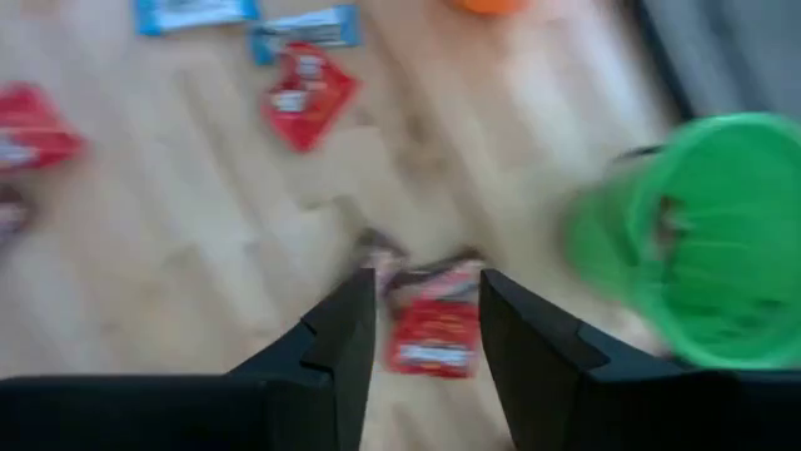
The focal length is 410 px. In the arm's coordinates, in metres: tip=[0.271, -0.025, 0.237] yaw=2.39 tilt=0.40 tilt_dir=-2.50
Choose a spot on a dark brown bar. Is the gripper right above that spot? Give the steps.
Dark brown bar: at (381, 251)
Spot straight below the gripper: (390, 254)
Offset right in the image ~ -0.008 m
Offset up in the image ~ 0.003 m
Image right, in the arm's axes = (cos(yaw), sin(yaw)) = (cos(2.39), sin(2.39)) = (-0.731, 0.683)
Image up, in the arm's axes = (-sin(yaw), cos(yaw)) = (-0.683, -0.731)
Move = offset right * image right + offset up * image up = -0.008 * (-0.731, 0.683) + 0.003 * (-0.683, -0.731) = (0.004, -0.008) m
Goal = tip + move = (0.271, -0.025) + (0.004, -0.008) = (0.275, -0.033) m
Length of the move = sqrt(0.004**2 + (-0.008)**2) = 0.009 m
Lined up (within 0.02 m)? 0.009 < 0.02, so yes
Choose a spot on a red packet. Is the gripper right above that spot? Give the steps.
Red packet: at (431, 332)
Spot straight below the gripper: (390, 254)
Offset right in the image ~ 0.035 m
Offset up in the image ~ -0.067 m
Image right, in the arm's axes = (cos(yaw), sin(yaw)) = (cos(2.39), sin(2.39)) = (-0.731, 0.683)
Image up, in the arm's axes = (-sin(yaw), cos(yaw)) = (-0.683, -0.731)
Move = offset right * image right + offset up * image up = 0.035 * (-0.731, 0.683) + (-0.067) * (-0.683, -0.731) = (0.020, 0.073) m
Goal = tip + move = (0.271, -0.025) + (0.020, 0.073) = (0.291, 0.048) m
Length of the move = sqrt(0.020**2 + 0.073**2) = 0.076 m
Lined up (within 0.02 m)? 0.076 >= 0.02, so no
